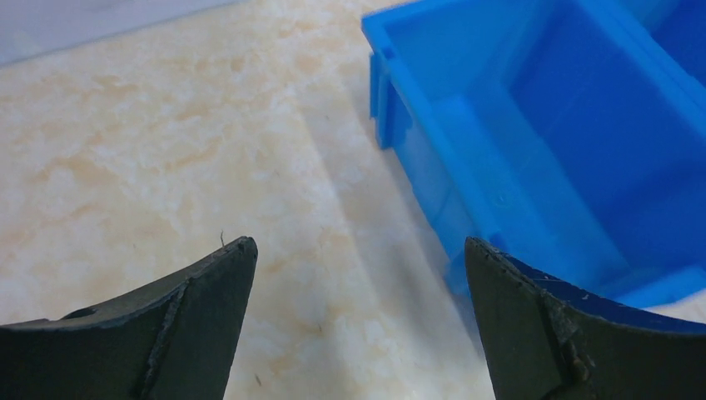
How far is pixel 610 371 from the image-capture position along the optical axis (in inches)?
2.44

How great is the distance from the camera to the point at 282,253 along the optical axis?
0.292 m

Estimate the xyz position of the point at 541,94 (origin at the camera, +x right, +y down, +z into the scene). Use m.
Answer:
(0.155, -0.089, 0.303)

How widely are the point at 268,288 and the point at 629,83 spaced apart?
288mm

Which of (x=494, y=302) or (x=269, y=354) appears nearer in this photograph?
(x=494, y=302)

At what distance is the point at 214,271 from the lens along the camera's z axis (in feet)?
0.354

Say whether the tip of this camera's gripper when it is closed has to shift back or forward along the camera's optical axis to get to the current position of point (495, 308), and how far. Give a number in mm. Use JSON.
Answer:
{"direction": "back", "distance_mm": 35}

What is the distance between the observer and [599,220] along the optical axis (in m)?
0.289

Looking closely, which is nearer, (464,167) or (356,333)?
(464,167)

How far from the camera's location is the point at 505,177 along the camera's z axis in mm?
310

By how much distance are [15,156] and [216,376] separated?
14.68 inches

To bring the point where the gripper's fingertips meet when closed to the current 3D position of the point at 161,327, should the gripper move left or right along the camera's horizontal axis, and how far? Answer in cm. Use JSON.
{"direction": "left", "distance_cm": 4.4}

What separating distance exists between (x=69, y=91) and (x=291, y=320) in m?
0.333

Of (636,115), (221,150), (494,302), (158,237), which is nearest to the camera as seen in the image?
(494,302)

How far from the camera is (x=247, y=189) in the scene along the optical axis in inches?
12.44

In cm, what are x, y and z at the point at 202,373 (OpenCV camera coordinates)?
(-4.4, 4.9, 10.1)

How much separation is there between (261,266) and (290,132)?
12.7 centimetres

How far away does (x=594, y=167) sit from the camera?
0.907 ft

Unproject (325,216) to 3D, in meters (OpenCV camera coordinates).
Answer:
(-0.028, 0.014, 0.304)

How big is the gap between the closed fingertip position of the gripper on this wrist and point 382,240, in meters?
0.147

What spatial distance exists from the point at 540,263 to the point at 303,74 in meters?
0.279

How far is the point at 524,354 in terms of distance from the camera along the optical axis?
9.4cm

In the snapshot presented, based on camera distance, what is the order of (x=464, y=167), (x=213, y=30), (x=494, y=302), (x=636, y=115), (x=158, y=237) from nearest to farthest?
(x=494, y=302), (x=464, y=167), (x=636, y=115), (x=158, y=237), (x=213, y=30)

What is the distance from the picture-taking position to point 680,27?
324 millimetres

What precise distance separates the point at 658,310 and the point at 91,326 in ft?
1.133

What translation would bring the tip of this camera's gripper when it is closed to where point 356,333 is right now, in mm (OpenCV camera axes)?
(-2, 80, 118)

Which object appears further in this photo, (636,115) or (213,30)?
(213,30)
